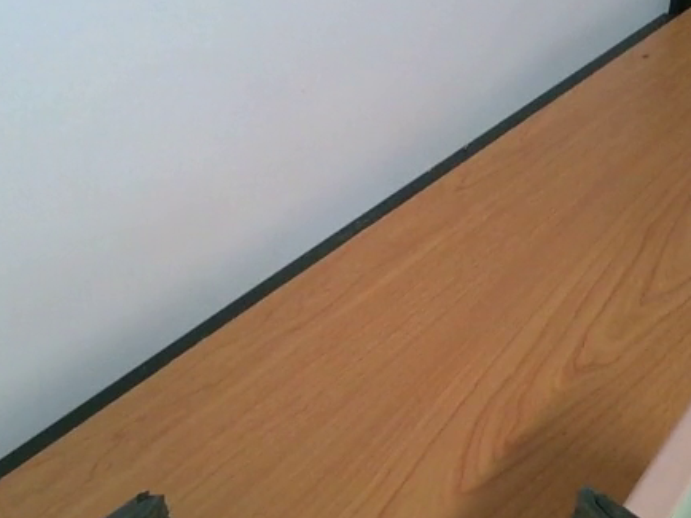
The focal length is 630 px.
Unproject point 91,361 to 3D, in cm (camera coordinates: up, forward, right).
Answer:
(-6.7, 40.6, -16.6)

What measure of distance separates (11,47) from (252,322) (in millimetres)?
206

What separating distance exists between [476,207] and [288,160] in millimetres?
145

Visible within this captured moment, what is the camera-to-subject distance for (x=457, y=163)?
555 millimetres

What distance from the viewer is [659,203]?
43.9 centimetres

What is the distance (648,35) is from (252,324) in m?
0.517

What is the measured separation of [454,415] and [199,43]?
0.839 ft

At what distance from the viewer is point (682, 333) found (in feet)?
1.145

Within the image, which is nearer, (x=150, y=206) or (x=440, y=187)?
(x=150, y=206)

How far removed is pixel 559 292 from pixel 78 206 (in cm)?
29.3

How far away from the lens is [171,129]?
1.245 ft

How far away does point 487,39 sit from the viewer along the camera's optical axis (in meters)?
0.535

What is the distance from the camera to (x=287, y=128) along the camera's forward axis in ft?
1.431

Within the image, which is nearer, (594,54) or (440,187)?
(440,187)

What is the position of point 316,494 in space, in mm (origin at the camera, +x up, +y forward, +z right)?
(-121, 312, -15)

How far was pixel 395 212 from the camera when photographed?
19.05 inches

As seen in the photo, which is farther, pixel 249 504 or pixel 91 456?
pixel 91 456

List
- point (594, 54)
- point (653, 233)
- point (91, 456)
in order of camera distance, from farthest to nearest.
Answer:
point (594, 54) → point (653, 233) → point (91, 456)

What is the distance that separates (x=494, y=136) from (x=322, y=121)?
19.5 cm

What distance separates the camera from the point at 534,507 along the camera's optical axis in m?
0.286

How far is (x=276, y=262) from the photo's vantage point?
479 mm

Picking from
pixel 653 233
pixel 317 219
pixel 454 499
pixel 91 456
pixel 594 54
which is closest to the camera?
pixel 454 499

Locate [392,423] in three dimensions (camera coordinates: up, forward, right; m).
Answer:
(-0.090, 0.337, 0.026)
